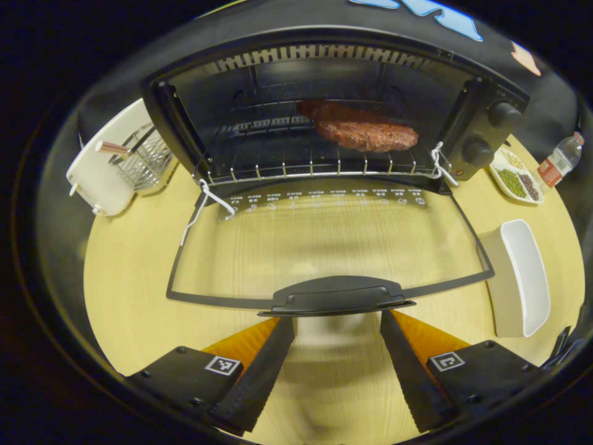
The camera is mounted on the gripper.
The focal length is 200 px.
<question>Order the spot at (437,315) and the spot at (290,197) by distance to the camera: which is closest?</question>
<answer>the spot at (437,315)</answer>
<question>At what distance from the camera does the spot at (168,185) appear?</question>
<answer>27.9 centimeters</answer>
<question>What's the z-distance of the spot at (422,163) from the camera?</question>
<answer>16.3 centimeters</answer>
